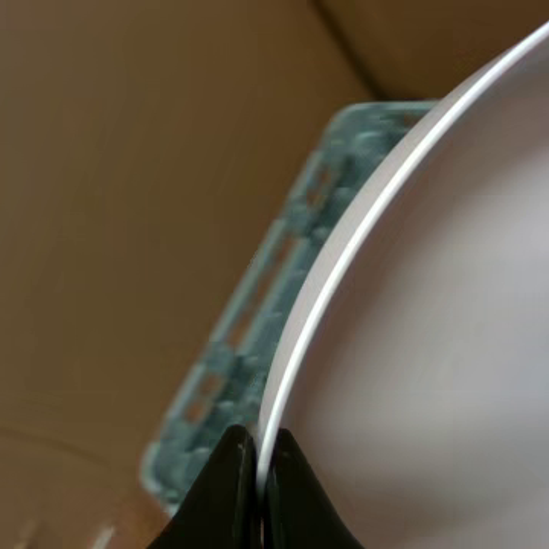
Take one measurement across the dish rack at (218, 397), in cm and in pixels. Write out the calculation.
True span: about 49.7 cm
Edges: (163, 505), (386, 102)
Apparent span = sqrt((386 - 163)^2 + (505 - 102)^2) = 461 px
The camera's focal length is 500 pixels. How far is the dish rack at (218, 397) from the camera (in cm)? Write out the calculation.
Depth = focal length * true span / apparent span = 500 * 49.7 / 461 = 53.9 cm
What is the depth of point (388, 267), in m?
0.119
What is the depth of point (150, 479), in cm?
50.8
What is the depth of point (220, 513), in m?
0.062
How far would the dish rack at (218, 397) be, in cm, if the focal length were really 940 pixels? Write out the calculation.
Depth = focal length * true span / apparent span = 940 * 49.7 / 461 = 101.3 cm
